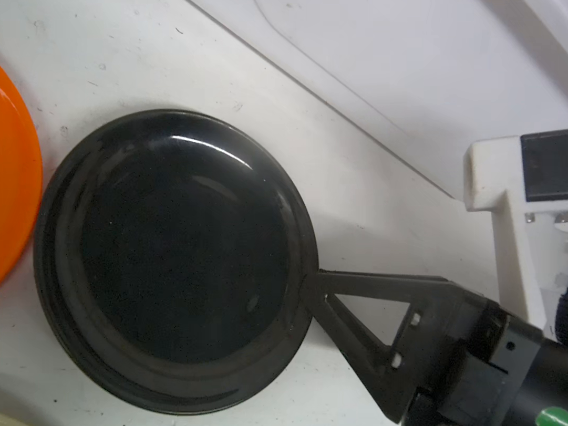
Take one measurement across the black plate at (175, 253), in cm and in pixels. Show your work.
Physical size ≈ 14.4 cm
Edges: (155, 410), (194, 113)
Apparent size = √((194 - 155)² + (410 - 113)²) = 300 px
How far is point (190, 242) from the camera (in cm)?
19.6
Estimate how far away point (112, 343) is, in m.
0.154
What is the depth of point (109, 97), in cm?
19.7
